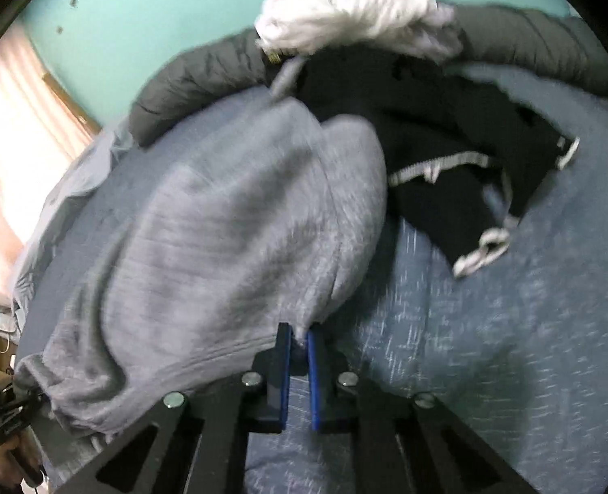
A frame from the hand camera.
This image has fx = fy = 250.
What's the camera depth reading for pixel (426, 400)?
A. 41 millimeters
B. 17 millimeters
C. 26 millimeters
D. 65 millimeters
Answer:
D
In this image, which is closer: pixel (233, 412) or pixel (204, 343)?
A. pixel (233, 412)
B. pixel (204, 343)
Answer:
A
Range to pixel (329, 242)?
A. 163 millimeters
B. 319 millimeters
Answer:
A
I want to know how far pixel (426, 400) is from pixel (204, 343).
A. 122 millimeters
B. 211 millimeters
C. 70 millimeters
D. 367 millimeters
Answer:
A
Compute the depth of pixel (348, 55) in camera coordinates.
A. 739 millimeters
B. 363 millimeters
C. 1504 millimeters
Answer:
B
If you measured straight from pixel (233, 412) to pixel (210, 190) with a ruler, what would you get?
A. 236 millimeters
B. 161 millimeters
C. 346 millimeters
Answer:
B
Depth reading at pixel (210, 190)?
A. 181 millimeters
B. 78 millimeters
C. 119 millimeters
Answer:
A
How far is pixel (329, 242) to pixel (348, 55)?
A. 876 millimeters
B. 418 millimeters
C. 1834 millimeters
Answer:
B
